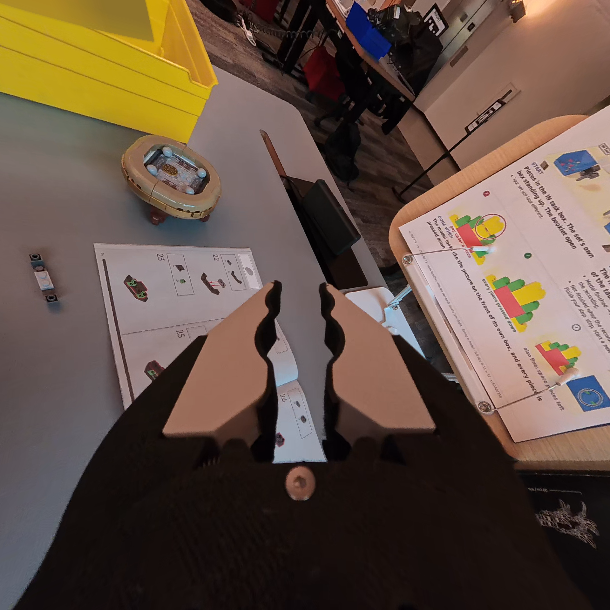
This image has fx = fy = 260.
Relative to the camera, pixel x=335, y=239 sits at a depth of 47 centimetres.
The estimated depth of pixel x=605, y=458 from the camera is 25 centimetres.
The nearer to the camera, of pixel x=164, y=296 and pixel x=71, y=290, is pixel x=71, y=290.
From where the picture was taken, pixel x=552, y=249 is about 27 centimetres away.
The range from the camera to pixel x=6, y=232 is 22 centimetres.
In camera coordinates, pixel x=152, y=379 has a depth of 23 centimetres.
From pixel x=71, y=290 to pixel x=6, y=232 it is 7 centimetres.
